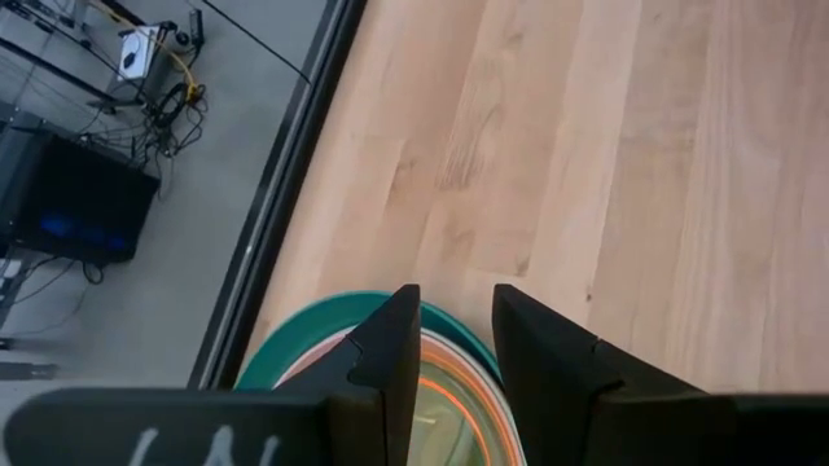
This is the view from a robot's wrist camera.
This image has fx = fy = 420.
(1) What's the sideways correction so the jaws line up with the teal plate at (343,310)? (in mm) Answer in JSON. Use signs: + is right.
Solution: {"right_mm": -68}
(2) Ignoring left-right and up-down, how far ahead of the fingers along the approach axis is the teal plate? (in mm) Answer in JSON.
Solution: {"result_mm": 191}
